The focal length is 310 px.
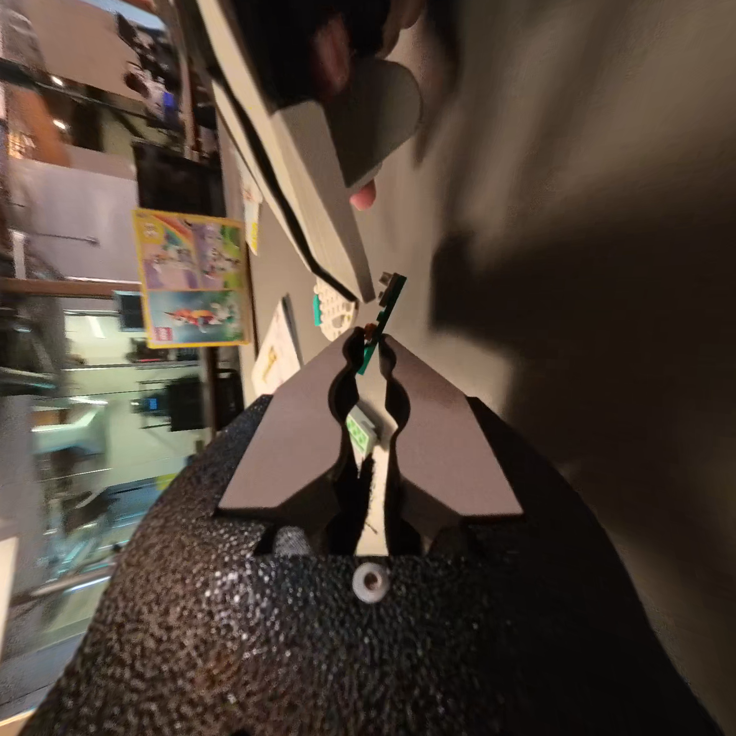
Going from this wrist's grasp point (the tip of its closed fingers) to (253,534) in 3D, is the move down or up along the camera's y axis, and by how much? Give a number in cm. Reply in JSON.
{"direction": "down", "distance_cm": 4.7}

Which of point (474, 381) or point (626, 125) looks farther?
point (474, 381)

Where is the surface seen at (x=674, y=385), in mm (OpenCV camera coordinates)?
(76, 4, 76)

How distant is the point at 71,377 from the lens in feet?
16.221

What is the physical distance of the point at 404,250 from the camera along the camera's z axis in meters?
0.162

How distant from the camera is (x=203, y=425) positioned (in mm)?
3004

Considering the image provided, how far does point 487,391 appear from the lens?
0.124m

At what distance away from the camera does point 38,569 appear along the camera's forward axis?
3.572 m

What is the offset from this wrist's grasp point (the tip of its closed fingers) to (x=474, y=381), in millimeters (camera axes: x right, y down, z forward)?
(44, 21, -24)

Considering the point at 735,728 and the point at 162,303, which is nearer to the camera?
the point at 735,728

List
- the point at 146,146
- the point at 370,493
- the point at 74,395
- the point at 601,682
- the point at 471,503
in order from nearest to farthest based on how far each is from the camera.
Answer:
the point at 601,682 < the point at 471,503 < the point at 370,493 < the point at 146,146 < the point at 74,395

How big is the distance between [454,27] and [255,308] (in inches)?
15.90

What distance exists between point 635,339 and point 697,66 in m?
0.062

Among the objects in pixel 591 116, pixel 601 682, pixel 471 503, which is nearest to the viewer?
pixel 601 682

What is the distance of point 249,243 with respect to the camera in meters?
0.470

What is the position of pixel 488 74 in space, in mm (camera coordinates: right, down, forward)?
(45, -109, 115)

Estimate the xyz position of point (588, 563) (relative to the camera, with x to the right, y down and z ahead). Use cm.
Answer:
(4.0, 3.5, 5.6)

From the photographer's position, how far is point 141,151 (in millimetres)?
1679

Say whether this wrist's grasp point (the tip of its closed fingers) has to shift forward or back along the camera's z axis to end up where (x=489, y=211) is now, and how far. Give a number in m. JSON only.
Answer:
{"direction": "back", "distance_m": 0.034}

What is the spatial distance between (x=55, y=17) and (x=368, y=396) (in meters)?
8.950

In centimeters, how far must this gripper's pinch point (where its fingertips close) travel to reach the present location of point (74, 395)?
646.9

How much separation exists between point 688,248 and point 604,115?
0.044m

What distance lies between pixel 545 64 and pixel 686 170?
0.191ft

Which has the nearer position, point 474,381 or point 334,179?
point 334,179

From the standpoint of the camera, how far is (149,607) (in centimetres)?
5.0

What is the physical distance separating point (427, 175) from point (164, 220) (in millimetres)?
436

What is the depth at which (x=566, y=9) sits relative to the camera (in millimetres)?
91
